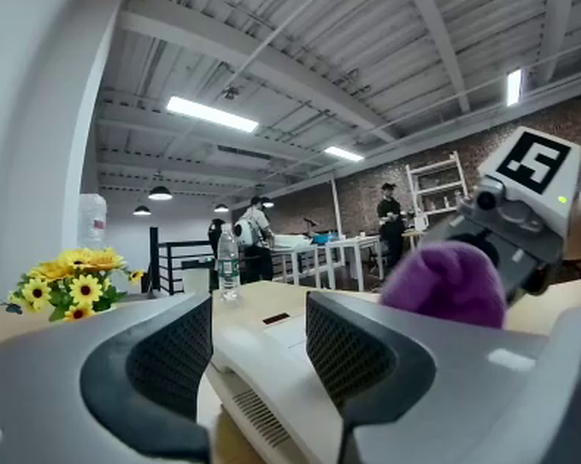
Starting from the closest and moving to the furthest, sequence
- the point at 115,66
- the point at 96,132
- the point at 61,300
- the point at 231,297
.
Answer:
1. the point at 61,300
2. the point at 231,297
3. the point at 115,66
4. the point at 96,132

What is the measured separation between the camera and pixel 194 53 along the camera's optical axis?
6.146ft

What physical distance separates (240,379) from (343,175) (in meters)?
5.724

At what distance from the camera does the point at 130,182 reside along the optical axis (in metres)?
4.605

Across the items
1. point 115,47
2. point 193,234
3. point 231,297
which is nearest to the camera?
point 231,297

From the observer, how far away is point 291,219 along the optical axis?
5799 millimetres

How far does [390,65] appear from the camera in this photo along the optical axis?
2.584 meters

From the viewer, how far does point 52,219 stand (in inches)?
23.84

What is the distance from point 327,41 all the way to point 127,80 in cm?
264.7

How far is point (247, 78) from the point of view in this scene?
8.217ft

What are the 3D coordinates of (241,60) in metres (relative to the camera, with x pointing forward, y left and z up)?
(1.755, 0.439, 1.693)

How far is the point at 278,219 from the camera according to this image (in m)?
5.934

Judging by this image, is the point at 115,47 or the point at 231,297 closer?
the point at 231,297

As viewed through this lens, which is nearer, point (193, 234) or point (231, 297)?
point (231, 297)

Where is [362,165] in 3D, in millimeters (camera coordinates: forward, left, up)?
(5291, -1818, 1606)

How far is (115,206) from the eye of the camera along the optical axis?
174.95 inches

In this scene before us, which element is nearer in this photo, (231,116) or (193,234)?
(231,116)

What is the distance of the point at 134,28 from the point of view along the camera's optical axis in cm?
104.9

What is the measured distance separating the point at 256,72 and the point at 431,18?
2092mm

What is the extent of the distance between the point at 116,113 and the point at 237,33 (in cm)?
227.8

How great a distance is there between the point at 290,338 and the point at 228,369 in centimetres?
8.4

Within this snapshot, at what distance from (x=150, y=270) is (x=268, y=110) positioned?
3.736 m

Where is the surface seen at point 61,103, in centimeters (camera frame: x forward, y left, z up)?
(58.1, 105.2, 55.8)
